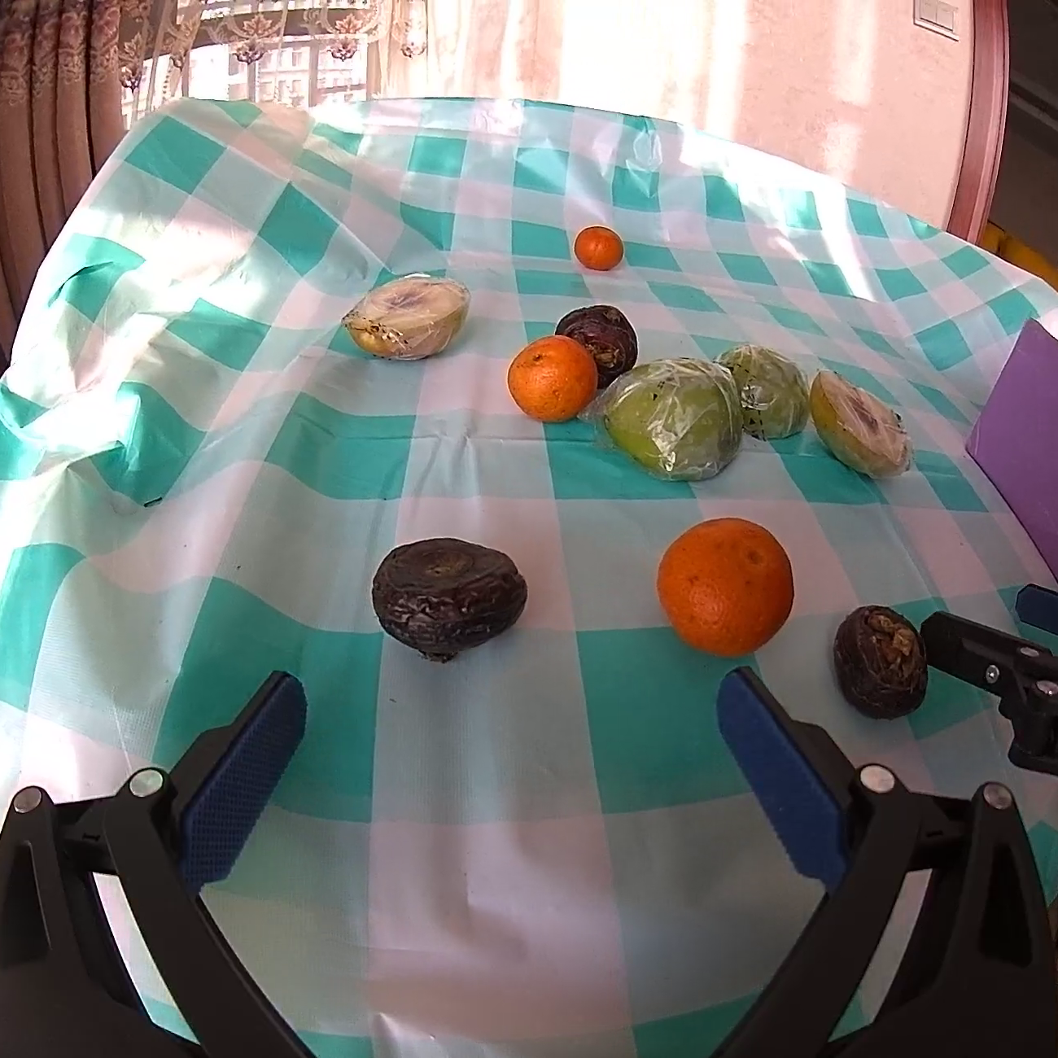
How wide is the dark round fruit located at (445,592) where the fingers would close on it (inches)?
approx. 1.5 inches
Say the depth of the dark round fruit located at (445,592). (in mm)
approx. 121 millimetres
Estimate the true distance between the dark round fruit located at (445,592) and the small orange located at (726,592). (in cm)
approx. 7.2 centimetres
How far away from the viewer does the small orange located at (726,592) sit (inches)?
approx. 4.8 inches
